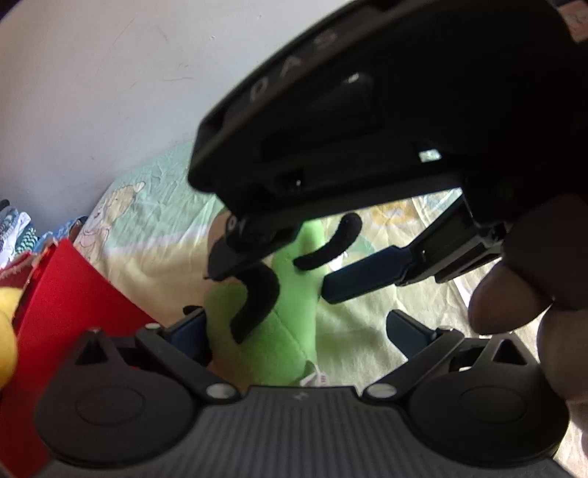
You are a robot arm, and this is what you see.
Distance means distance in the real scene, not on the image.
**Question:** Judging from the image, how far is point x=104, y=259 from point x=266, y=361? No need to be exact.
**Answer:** 12 inches

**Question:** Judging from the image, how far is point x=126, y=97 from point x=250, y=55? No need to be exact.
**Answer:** 10 inches

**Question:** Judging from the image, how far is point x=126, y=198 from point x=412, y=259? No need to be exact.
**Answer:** 18 inches

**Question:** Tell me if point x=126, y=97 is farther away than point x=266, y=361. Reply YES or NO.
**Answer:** YES

